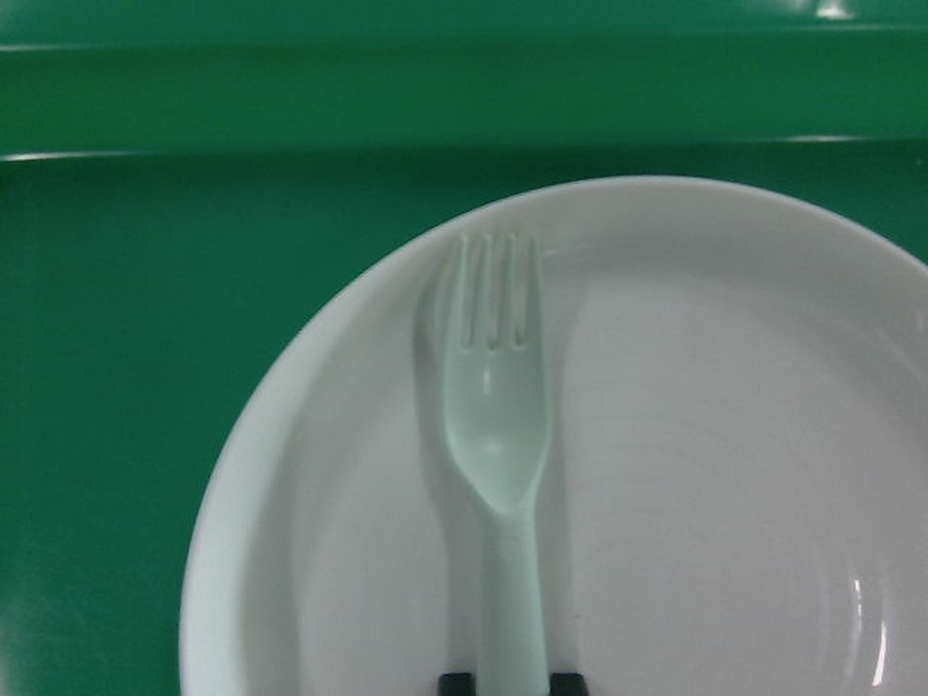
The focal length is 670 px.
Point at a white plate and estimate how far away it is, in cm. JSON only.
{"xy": [725, 480], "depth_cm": 14.2}
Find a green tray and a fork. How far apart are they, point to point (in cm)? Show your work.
Green tray: pixel (131, 364), depth ≈ 15.1 cm
Fork: pixel (498, 421), depth ≈ 14.2 cm
Offset across the image ≈ 8.3 cm
Depth offset = 15.1 - 14.2 = 0.9 cm
Straight-line distance = sqrt(offset across the image^2 + depth offset^2) = sqrt(8.3^2 + 0.9^2) = 8.3 cm
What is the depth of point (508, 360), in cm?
14.2
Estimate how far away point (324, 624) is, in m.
0.138
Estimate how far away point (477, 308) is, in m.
0.142
